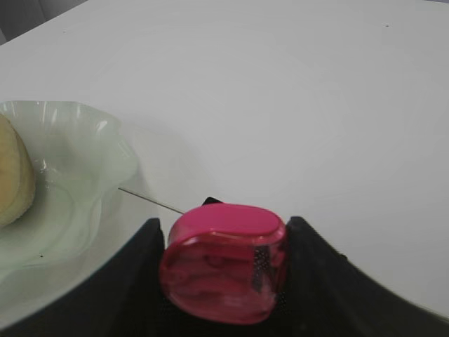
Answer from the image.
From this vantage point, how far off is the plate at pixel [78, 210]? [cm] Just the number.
32

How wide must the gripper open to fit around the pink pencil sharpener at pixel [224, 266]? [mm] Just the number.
37

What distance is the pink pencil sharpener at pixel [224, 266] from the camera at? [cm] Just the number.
10

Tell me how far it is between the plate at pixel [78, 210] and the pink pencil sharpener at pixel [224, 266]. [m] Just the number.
0.25

